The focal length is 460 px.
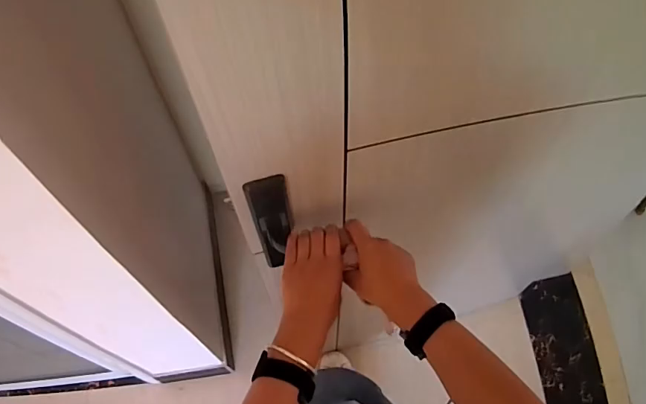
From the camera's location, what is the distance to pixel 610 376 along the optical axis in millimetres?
1473

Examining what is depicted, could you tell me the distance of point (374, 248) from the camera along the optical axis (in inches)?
22.28

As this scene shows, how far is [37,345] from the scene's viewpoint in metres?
1.409

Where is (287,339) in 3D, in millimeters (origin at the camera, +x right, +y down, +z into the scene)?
(-36, 145, 471)

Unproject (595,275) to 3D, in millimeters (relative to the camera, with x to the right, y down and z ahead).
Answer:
(1126, 251, 1633)

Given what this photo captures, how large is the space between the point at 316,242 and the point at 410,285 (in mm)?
128

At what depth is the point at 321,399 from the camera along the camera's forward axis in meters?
1.408

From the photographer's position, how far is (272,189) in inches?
22.26

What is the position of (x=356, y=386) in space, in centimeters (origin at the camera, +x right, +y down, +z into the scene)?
(11.5, 55.8, 132.9)

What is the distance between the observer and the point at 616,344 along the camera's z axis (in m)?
1.513

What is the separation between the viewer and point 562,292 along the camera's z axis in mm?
1721

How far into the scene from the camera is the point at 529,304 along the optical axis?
168.0 cm

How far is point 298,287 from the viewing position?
0.532m
